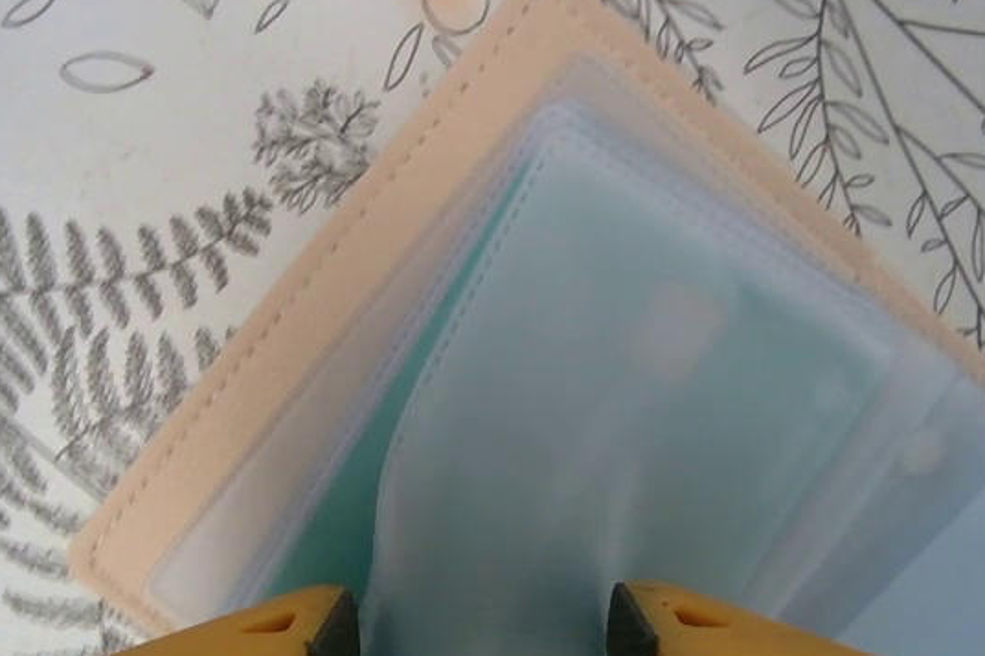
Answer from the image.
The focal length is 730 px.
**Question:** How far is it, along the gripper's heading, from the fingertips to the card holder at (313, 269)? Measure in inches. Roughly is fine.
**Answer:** Approx. 1 in.

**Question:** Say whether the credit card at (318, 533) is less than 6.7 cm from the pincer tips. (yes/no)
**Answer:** Yes

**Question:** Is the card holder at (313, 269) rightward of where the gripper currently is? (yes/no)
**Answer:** No

